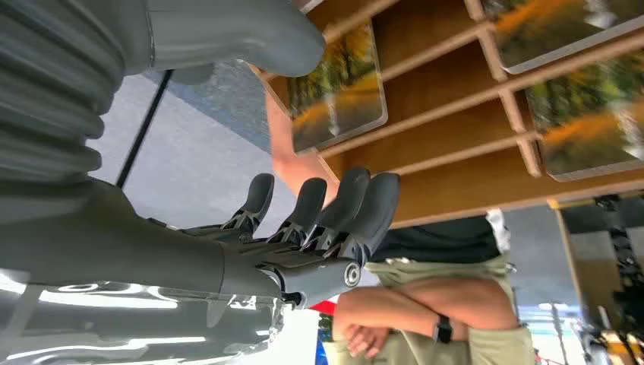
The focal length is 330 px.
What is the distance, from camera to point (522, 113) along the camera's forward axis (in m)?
0.135

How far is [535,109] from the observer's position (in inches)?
5.17

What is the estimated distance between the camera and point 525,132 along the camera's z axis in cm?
13.2

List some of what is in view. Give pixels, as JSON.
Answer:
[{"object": "rack", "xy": [456, 114]}, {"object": "card", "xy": [338, 87]}]

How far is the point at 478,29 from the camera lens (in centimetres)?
11.0

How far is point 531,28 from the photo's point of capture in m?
0.106

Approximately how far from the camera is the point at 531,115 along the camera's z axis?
13.4 cm

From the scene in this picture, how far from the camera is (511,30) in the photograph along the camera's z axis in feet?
0.354

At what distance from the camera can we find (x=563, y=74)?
12.5cm
